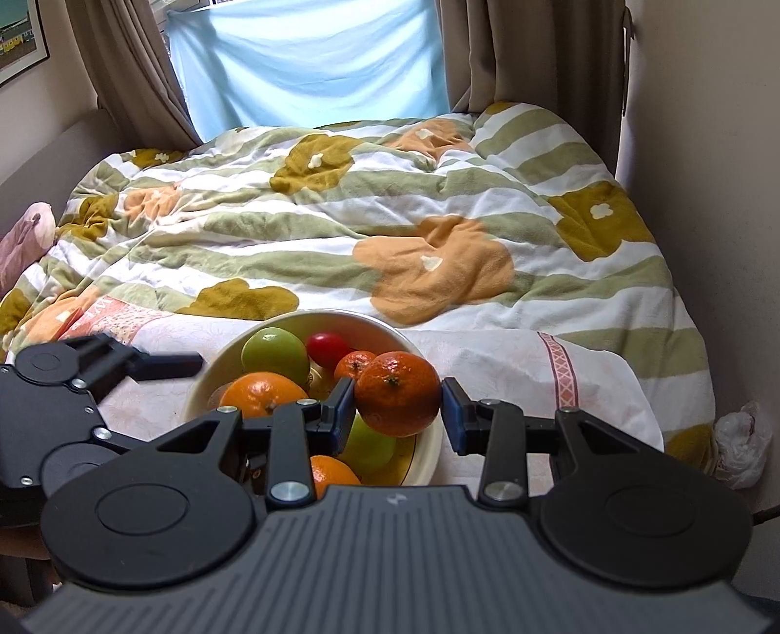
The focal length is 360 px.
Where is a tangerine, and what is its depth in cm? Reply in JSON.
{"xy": [399, 392], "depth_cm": 12.5}
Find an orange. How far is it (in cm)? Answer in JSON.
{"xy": [263, 394], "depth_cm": 20.4}
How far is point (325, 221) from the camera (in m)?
0.76
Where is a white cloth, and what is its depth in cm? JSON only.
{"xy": [507, 361], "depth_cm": 28.1}
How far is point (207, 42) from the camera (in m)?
1.10
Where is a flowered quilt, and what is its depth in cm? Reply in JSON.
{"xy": [341, 228], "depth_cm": 73.6}
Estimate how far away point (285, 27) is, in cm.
106.7
